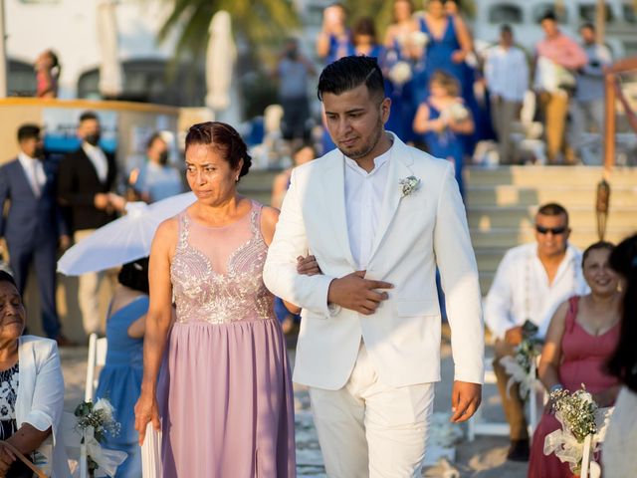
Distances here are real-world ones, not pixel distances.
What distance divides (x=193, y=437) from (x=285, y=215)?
3.73 feet

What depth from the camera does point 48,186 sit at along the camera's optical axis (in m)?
12.1

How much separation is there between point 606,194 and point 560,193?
10.4 ft

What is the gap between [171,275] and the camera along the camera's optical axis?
5.22 meters

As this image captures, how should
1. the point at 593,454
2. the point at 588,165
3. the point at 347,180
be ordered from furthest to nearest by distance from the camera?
the point at 588,165
the point at 593,454
the point at 347,180

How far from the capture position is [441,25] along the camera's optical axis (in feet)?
44.1

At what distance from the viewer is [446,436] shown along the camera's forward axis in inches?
329

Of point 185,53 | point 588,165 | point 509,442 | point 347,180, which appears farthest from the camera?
point 185,53

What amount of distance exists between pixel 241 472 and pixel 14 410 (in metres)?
1.18

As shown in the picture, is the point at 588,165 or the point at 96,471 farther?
the point at 588,165

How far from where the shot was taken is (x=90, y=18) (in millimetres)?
37438

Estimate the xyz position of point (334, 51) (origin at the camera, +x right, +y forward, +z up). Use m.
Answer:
(0.19, 13.63, 2.12)

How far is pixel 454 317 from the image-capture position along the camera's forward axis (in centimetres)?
442

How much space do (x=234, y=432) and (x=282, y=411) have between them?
9.9 inches

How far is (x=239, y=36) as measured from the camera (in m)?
38.4

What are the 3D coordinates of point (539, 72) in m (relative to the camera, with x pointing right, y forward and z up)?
(3.16, 17.22, 2.38)

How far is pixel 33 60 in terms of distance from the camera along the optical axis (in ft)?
121

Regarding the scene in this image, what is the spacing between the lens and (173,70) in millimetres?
37344

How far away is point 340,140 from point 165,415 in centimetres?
159

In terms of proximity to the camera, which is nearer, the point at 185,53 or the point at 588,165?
the point at 588,165

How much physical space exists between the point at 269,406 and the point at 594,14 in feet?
148

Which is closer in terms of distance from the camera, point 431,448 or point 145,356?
point 145,356

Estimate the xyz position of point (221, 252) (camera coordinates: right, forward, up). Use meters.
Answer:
(-0.42, 5.21, -0.06)
